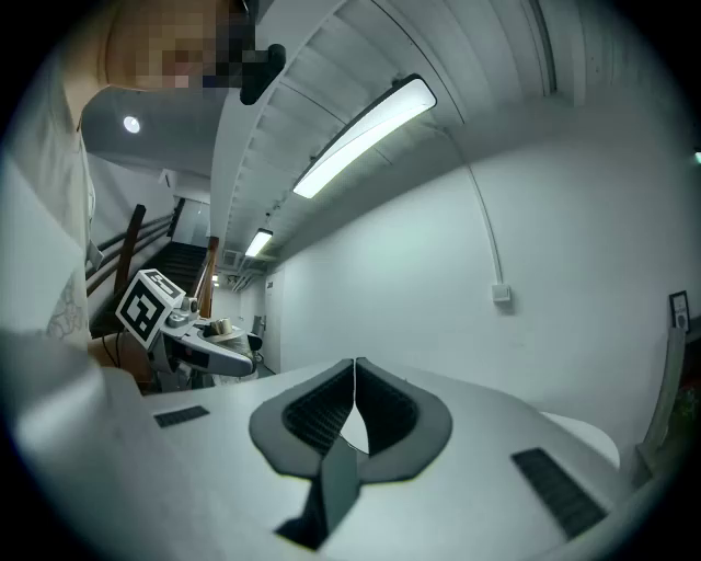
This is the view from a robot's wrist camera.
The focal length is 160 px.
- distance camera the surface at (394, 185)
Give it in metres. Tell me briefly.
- Close to 1.28 meters.
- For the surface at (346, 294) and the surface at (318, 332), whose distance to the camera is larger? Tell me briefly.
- The surface at (318, 332), by depth.
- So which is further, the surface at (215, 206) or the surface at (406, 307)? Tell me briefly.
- That's the surface at (215, 206).
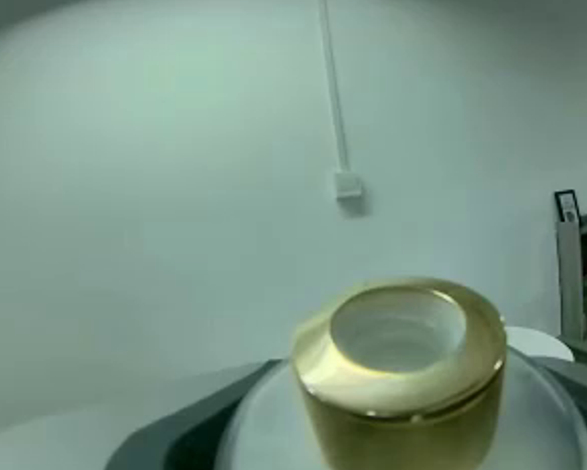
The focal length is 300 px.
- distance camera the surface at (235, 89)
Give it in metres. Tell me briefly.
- Close to 1.01 meters.
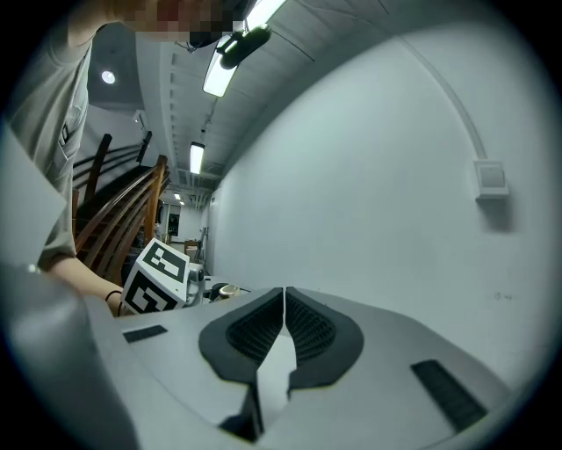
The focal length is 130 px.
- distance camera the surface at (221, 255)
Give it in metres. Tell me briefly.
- Close to 1.82 meters.
